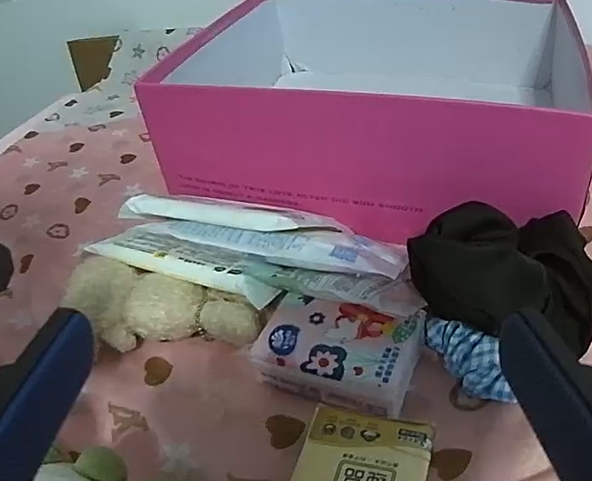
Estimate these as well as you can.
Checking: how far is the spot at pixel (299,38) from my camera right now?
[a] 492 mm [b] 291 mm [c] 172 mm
[a]
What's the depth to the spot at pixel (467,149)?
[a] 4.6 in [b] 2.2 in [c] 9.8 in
[c]
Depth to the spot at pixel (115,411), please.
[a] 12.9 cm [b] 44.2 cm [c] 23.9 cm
[c]
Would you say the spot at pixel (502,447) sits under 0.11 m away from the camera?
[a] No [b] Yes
[a]
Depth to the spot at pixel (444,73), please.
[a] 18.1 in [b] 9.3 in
[a]
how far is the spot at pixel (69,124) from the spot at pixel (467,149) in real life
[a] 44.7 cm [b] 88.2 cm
[a]
